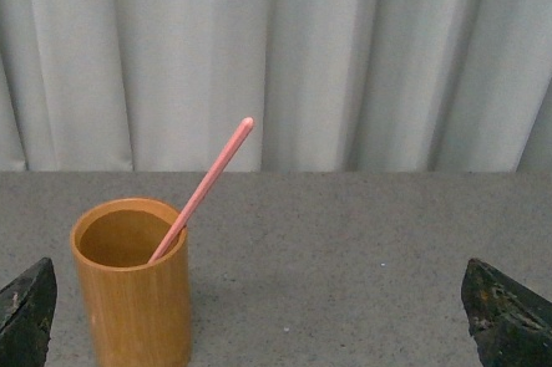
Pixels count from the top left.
To land the fingertips on the cup, translate the gripper 2.2 inches left, 7.0 inches down and 6.4 inches forward.
